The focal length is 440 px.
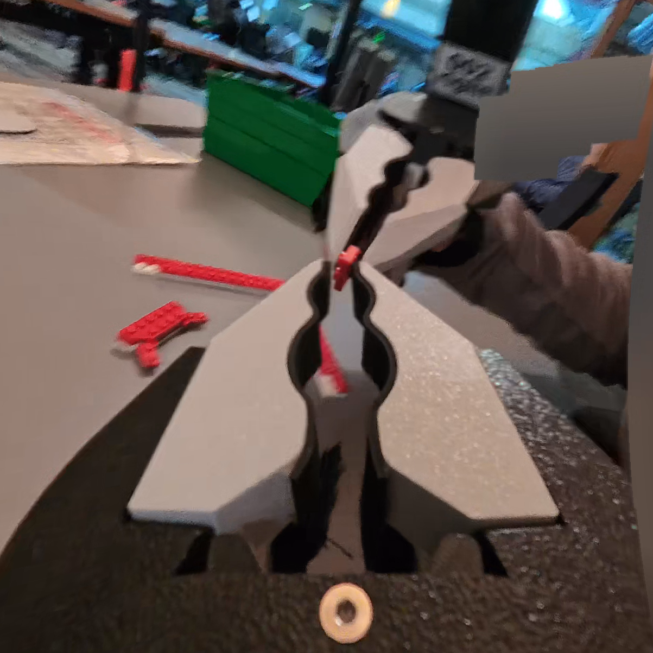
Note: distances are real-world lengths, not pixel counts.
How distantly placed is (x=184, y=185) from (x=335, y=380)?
12.56 inches

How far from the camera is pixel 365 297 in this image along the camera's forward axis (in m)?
0.12

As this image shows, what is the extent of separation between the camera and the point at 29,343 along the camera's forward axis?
226 mm

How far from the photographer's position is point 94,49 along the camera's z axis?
6.606 feet

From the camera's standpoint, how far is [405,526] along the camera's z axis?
0.242ft

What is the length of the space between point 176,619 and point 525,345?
0.48 m

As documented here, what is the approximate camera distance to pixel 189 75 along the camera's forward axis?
4754mm

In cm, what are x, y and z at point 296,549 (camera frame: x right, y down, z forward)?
(-1.2, 9.3, 18.9)

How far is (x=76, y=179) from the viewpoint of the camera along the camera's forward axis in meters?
0.40

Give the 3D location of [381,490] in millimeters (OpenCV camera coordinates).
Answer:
(9, 27, 73)

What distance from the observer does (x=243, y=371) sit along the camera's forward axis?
0.09 metres

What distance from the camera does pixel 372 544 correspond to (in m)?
0.20

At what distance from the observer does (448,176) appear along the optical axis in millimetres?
199

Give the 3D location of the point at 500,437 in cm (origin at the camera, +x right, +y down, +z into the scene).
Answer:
(3.0, 1.9, 7.5)
